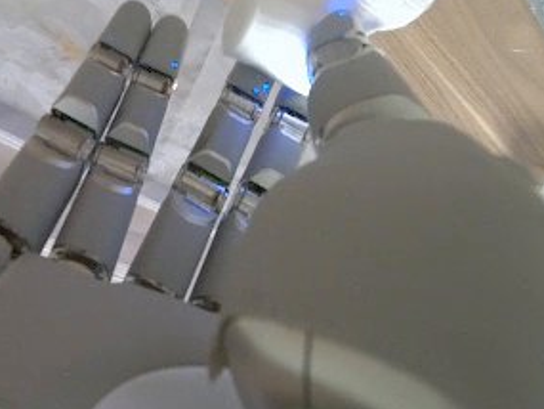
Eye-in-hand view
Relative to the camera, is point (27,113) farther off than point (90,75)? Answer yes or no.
Yes
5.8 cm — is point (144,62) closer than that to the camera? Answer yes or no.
No
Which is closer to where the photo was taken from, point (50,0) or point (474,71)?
Point (50,0)
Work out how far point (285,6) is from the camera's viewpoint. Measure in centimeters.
12.3 cm
